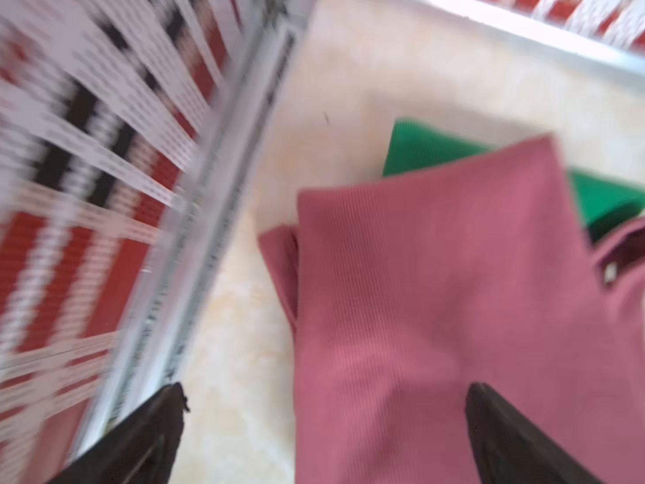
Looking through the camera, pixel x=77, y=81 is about 14.3 cm away.
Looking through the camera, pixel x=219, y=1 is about 22.8 cm away.
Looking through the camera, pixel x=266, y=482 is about 18.6 cm away.
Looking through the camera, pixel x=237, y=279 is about 20.0 cm away.
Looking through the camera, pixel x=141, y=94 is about 18.5 cm away.
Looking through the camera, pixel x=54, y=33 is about 12.6 cm away.
